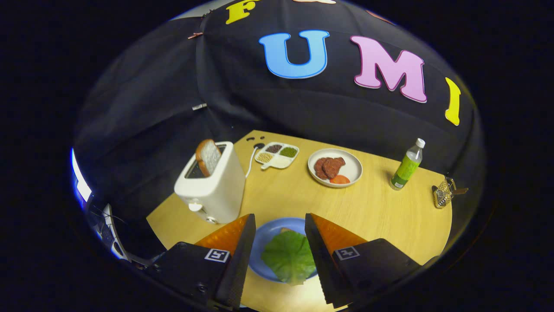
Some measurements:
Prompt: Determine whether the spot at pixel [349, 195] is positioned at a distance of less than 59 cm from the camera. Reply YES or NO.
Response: YES

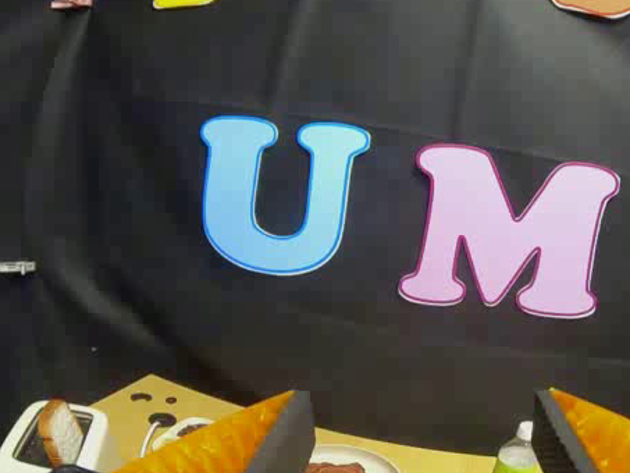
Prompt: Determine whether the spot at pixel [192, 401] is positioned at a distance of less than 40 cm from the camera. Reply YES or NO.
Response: NO

